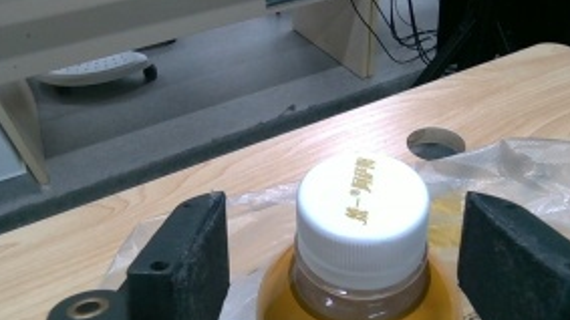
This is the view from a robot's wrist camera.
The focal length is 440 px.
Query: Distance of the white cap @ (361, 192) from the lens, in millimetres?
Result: 96
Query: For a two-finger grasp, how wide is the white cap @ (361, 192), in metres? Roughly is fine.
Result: 0.03
